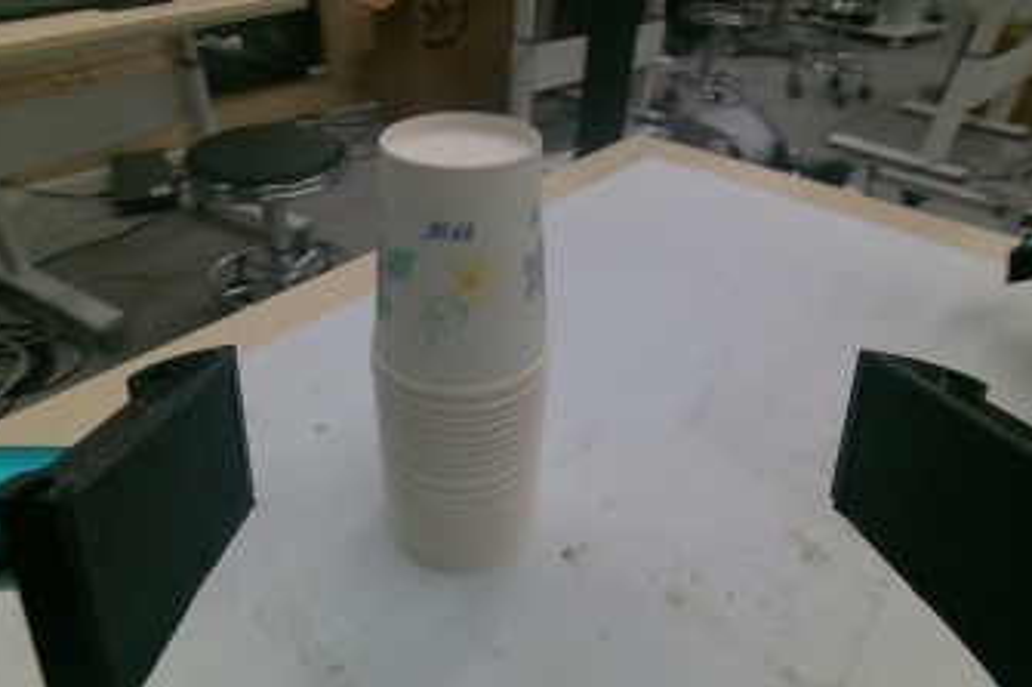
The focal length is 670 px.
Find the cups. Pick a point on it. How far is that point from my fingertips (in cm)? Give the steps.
Where the fingertips would meet: at (537, 414), depth ≈ 11.4 cm
Cups: at (466, 352), depth ≈ 23.3 cm
Forward = object depth - fingertip depth = 23.3 - 11.4 = 11.9 cm
Right of the fingertips ≈ -1.5 cm
Down from the fingertips ≈ -1.3 cm
Straight-line distance = √(forward² + right² + down²) = √(11.9² + (-1.5)² + (-1.3)²) = 12.1 cm
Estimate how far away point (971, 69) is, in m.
2.17
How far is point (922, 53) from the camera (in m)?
3.91
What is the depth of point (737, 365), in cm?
43.7
